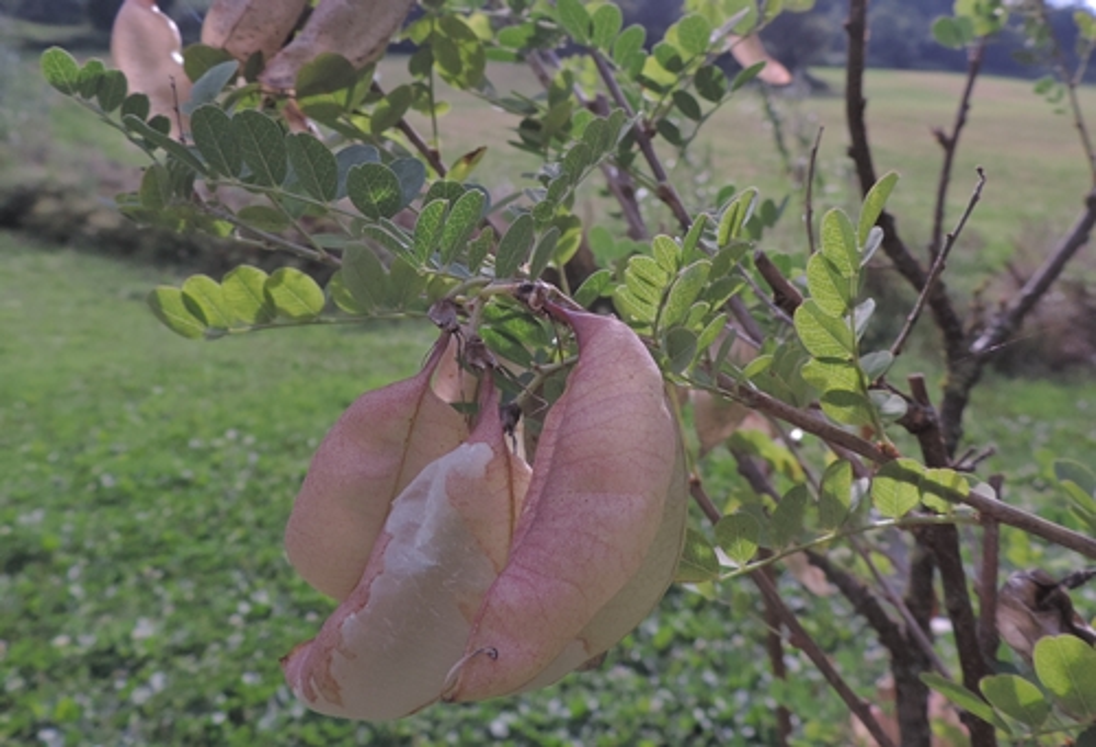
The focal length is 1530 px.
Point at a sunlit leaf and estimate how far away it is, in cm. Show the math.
Position in the image: (963, 697)
Edges: (921, 673), (1007, 728)
Apparent size = √((1007 - 921)² + (728 - 673)²) = 102 px
Real size ≈ 2.0 cm
Depth = focal length × real size / apparent size = 1530 × 2.0 / 102 = 30.0 cm
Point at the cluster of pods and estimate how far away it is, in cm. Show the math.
Position in the image: (485, 533)
Edges: (283, 669), (669, 406)
Apparent size = √((669 - 283)² + (669 - 406)²) = 467 px
Real size ≈ 6.9 cm
Depth = focal length × real size / apparent size = 1530 × 6.9 / 467 = 22.6 cm
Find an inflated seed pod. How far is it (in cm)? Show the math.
Position in the image: (584, 522)
Edges: (522, 688), (641, 342)
Apparent size = √((641 - 522)² + (688 - 342)²) = 366 px
Real size ≈ 5.3 cm
Depth = focal length × real size / apparent size = 1530 × 5.3 / 366 = 22.2 cm
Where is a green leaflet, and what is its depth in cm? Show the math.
Position in the image: (215, 141)
Edges: (200, 108), (233, 176)
Apparent size = √((233 - 200)² + (176 - 108)²) = 76 px
Real size ≈ 1.3 cm
Depth = focal length × real size / apparent size = 1530 × 1.3 / 76 = 26.2 cm
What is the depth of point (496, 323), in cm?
28.0
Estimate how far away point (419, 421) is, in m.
0.250
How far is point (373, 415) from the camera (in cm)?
24.9
